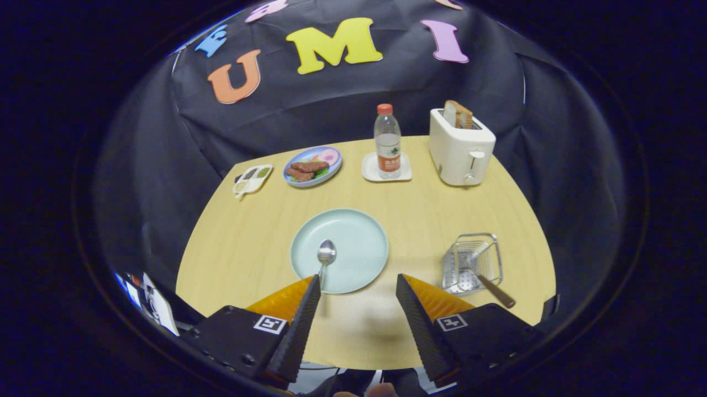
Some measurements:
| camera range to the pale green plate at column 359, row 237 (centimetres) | 35 |
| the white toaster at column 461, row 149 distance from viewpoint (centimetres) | 32 |
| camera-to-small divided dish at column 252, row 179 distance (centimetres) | 57 |
